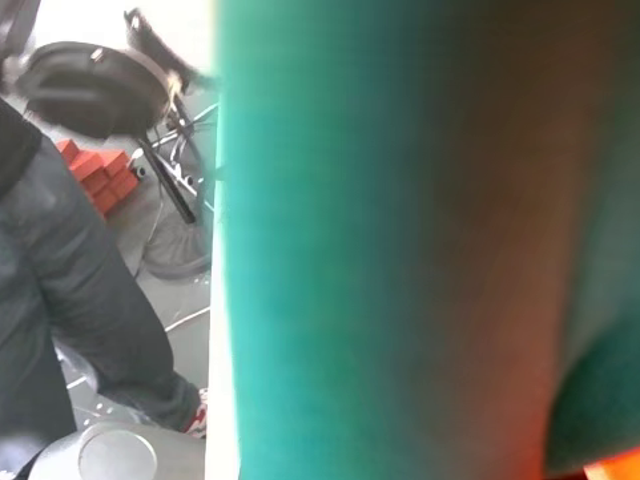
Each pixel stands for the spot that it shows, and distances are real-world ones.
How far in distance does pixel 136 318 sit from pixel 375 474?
33.91 inches

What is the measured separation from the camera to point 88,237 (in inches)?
29.43

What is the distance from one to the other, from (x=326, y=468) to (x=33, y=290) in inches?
29.29

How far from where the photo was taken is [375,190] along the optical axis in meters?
0.053

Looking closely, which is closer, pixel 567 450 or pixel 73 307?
pixel 567 450

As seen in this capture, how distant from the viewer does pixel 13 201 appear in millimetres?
660

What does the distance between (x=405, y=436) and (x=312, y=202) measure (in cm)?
2.9

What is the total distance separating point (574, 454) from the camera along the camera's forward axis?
6.7 centimetres

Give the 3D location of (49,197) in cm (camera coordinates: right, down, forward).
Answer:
(-34.3, -5.4, 68.8)

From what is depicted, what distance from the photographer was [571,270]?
0.196 feet

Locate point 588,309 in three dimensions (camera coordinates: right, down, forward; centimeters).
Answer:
(3.3, 0.8, 6.2)

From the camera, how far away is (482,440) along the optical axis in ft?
0.202

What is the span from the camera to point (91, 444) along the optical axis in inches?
14.82

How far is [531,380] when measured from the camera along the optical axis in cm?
6.2

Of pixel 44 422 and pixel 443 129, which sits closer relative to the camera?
pixel 443 129

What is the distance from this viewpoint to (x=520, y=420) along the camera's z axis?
0.062 meters

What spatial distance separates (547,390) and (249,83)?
50mm

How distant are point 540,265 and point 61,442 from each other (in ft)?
1.373

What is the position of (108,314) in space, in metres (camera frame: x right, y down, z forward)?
(-0.320, 0.113, 0.815)

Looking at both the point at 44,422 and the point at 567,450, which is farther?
the point at 44,422
